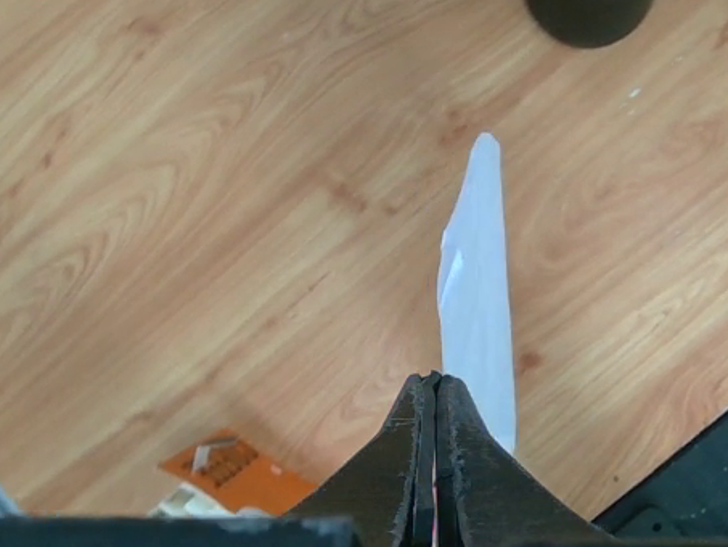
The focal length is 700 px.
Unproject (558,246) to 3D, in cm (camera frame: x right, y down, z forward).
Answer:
(13.5, -1.8, 47.2)

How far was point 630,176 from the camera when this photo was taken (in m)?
0.467

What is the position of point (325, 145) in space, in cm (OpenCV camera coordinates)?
(-2.5, -8.8, 49.2)

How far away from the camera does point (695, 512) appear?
1.488 feet

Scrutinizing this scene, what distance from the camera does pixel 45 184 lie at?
0.514m

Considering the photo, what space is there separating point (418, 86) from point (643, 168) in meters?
0.165

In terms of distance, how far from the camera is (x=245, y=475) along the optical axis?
432 millimetres

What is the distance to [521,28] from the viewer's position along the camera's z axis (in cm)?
47.8

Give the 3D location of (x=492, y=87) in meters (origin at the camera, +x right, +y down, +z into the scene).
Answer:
(0.089, -0.128, 0.479)

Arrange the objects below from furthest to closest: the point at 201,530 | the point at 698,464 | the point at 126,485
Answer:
the point at 126,485 → the point at 698,464 → the point at 201,530

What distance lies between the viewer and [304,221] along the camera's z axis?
49.3 cm

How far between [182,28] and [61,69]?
89 mm

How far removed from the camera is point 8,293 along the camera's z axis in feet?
1.693

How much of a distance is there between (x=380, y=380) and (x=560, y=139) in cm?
20.8

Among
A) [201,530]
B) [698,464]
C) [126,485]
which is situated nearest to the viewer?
[201,530]

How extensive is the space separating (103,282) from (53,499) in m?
0.159

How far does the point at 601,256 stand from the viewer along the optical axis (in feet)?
1.536

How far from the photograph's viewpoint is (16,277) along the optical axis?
1.691 feet

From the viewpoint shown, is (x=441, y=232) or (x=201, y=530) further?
(x=441, y=232)

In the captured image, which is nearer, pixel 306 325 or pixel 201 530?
pixel 201 530

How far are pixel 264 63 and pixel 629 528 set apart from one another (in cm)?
40.8

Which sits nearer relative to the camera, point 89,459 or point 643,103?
point 643,103

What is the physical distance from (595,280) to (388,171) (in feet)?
0.532
